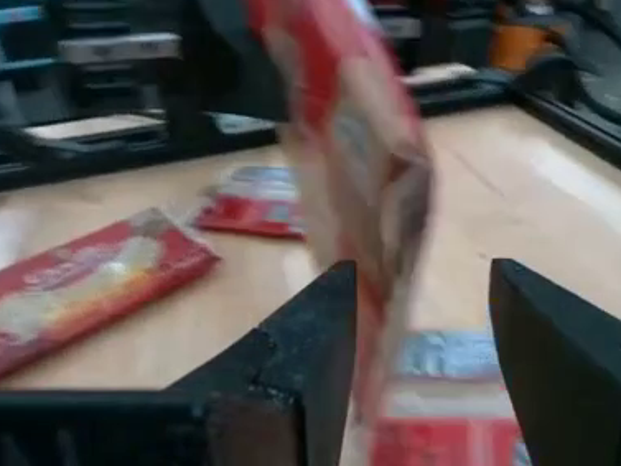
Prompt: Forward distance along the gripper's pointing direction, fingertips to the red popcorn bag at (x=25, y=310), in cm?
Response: 17.6 centimetres or so.

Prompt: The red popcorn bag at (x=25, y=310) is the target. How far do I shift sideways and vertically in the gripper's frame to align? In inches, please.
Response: The gripper should go 8.6 inches left and 4.9 inches down.

